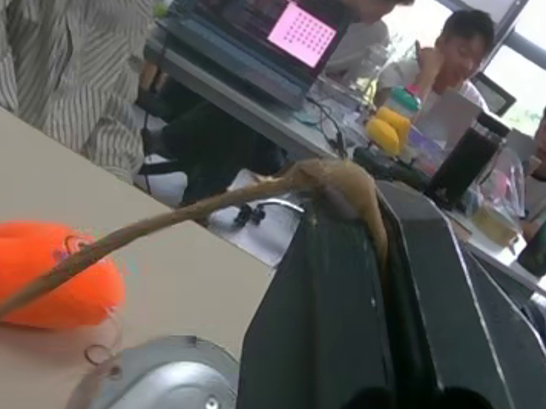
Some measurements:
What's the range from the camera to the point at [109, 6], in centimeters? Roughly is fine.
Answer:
It's roughly 108 cm from the lens.
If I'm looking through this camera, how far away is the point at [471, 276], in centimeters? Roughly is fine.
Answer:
The point at [471, 276] sits about 7 cm away.
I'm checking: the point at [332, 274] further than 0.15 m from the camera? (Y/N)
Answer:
N.
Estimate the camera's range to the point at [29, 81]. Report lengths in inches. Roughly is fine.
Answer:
The point at [29, 81] sits about 40 in away.
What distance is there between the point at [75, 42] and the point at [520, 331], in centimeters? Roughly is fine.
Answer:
Around 110 cm, point to point.
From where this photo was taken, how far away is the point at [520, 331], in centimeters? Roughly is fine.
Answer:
I'd say 7 cm.
